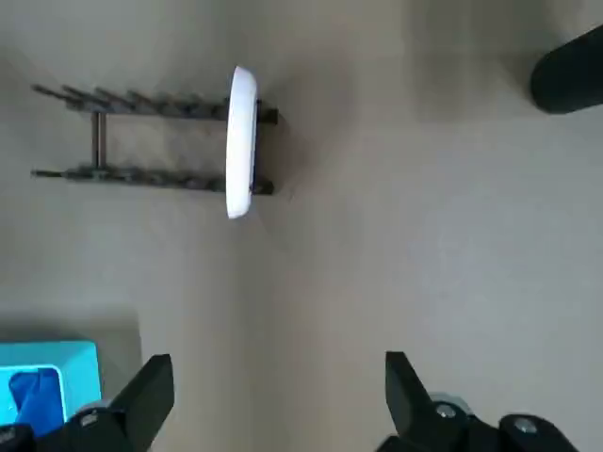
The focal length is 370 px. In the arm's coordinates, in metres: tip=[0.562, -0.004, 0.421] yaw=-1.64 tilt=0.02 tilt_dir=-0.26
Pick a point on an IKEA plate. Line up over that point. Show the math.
IKEA plate: at (242, 141)
Spot straight below the gripper: (297, 236)
Error right in the image: about -0.052 m
Error up in the image: about 0.121 m
Image right, in the arm's axes = (cos(yaw), sin(yaw)) = (cos(-1.64), sin(-1.64)) = (-0.069, -0.998)
Image up, in the arm's axes = (-sin(yaw), cos(yaw)) = (0.998, -0.069)
Move = error right * image right + error up * image up = -0.052 * (-0.069, -0.998) + 0.121 * (0.998, -0.069) = (0.124, 0.044) m
Target = tip + move = (0.562, -0.004) + (0.124, 0.044) = (0.686, 0.040) m
Length of the move = sqrt(0.124^2 + 0.044^2) = 0.132 m
Already lined up (within 0.02 m)? 0.132 >= 0.02, so no
